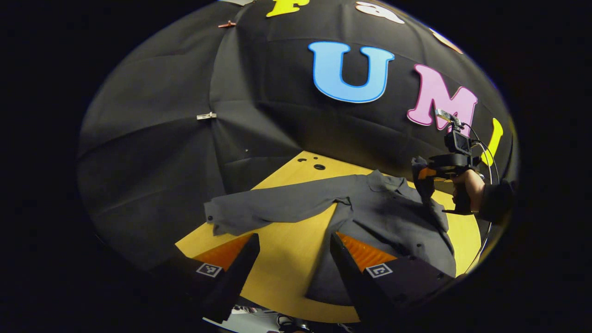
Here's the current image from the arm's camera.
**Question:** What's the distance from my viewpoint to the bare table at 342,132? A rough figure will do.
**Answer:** not visible

**Question:** Find the dark grey long-sleeved shirt. Give the pixel, then the depth in millimetres.
**Answer:** 370,212, 400 mm

**Question:** depth of the yellow table at 286,249
A rough figure will do.
**Answer:** 284 mm

**Question:** The black cloth wall at 259,115 from the spot at 228,163, distance? A rough figure will do.
**Answer:** 327 mm

**Question:** Say whether the spot at 279,221 is located less than 150 mm from the camera that shot this. Answer yes or no.
**Answer:** no

**Question:** How far is the spot at 293,116 located from the spot at 287,263? A rough figure will do.
**Answer:** 648 mm

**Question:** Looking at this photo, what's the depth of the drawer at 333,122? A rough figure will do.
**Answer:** drawer not visible

